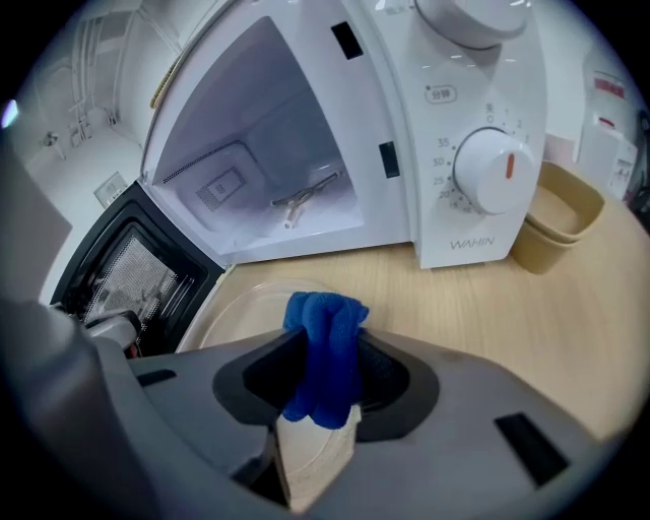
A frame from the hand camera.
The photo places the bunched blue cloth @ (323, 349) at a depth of 9.6 centimetres.
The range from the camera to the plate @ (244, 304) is 20.9 centimetres.
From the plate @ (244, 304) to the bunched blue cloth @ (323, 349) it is 16.7 centimetres.
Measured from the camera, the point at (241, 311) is 20.2 centimetres away.
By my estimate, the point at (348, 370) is 9.2 centimetres from the camera.
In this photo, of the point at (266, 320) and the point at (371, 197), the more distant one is the point at (266, 320).
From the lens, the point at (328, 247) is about 17.7 centimetres away.
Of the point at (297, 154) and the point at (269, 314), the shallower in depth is the point at (269, 314).
